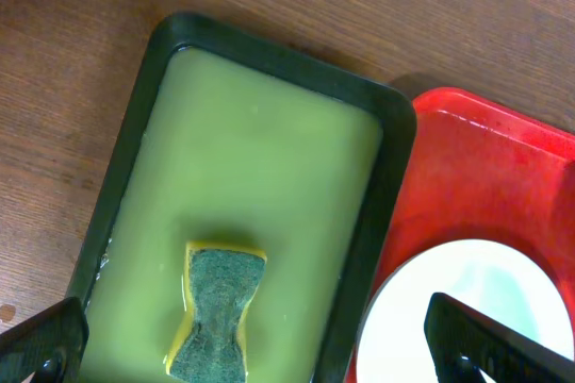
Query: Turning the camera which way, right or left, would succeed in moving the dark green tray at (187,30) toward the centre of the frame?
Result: left
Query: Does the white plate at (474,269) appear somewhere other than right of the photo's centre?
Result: no
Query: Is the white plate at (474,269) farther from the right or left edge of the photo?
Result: left
